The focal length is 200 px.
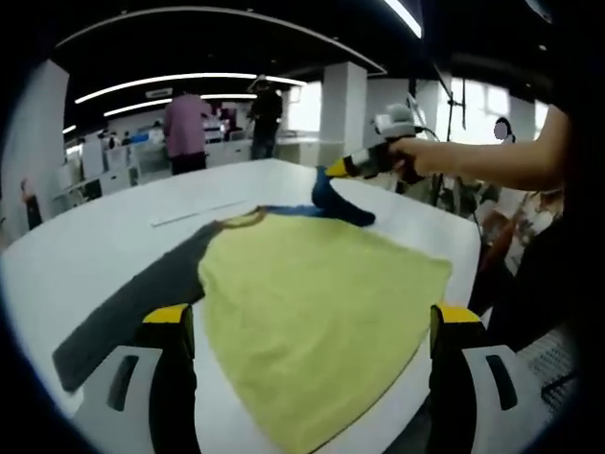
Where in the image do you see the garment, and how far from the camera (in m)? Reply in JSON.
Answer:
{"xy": [313, 294], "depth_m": 0.253}

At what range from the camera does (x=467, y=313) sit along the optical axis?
7.5 centimetres

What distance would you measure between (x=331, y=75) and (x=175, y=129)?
392.5 cm

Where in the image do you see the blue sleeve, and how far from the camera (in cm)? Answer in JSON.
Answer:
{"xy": [336, 203], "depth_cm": 42.3}

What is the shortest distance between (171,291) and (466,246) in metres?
0.57

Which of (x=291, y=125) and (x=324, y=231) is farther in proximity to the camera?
(x=291, y=125)

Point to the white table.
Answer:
(101, 236)

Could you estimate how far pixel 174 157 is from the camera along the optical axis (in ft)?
5.18

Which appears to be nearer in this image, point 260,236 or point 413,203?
point 260,236

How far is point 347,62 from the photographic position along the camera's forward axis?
3344 millimetres

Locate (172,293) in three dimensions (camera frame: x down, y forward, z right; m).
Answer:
(0.094, 0.233, -0.184)

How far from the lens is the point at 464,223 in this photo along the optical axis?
0.46 meters

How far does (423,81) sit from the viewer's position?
3.24m

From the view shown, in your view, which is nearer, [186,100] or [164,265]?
[164,265]

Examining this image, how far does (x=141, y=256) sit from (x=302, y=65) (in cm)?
549.6

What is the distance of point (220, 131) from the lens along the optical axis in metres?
4.73

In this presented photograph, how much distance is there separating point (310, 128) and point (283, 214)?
5.32 meters

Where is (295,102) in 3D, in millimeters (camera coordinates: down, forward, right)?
(-3602, 5120, -228)

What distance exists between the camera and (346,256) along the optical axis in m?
0.33

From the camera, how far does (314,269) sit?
11.81 inches
